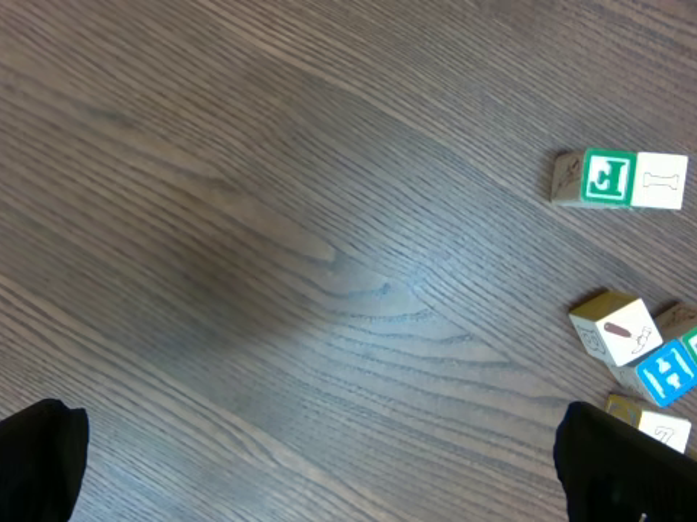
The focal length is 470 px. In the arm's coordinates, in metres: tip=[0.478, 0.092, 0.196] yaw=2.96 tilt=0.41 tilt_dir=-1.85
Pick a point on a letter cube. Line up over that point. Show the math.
Letter cube: pixel (613, 321)
Spot straight below the gripper: (289, 302)
Error right in the picture ~ 0.186 m
Error up in the picture ~ -0.006 m
Picture right, in the arm's axes = (cos(yaw), sin(yaw)) = (cos(2.96), sin(2.96)) = (-0.984, 0.181)
Picture up, in the arm's axes = (-sin(yaw), cos(yaw)) = (-0.181, -0.984)
Move = error right * picture right + error up * picture up = 0.186 * (-0.984, 0.181) + (-0.006) * (-0.181, -0.984) = (-0.182, 0.040) m
New position = tip + move = (0.478, 0.092) + (-0.182, 0.040) = (0.296, 0.132) m
Length of the move = sqrt((-0.182)**2 + 0.040**2) = 0.186 m
Lined up before the move (within 0.02 m)? 0.186 >= 0.02, so no
